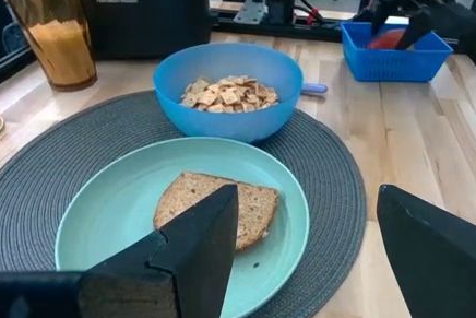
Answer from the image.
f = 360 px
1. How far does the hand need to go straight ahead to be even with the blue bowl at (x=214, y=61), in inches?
Approximately 15.4 in
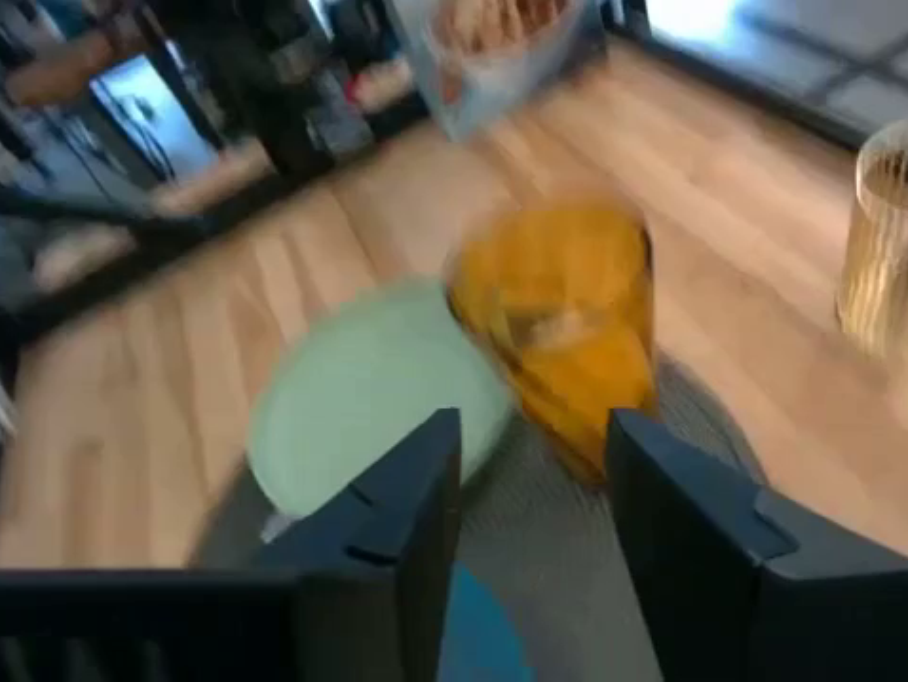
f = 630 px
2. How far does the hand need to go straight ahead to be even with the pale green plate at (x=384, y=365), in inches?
Approximately 13.9 in
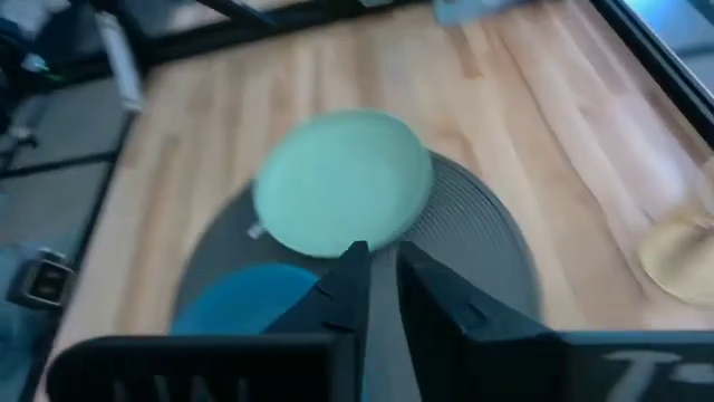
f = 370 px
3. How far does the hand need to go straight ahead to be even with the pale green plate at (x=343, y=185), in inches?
Approximately 12.8 in
